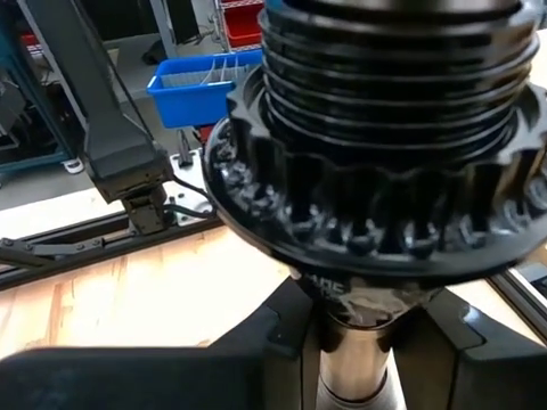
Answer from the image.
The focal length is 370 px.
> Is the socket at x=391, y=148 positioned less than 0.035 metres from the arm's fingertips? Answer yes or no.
no
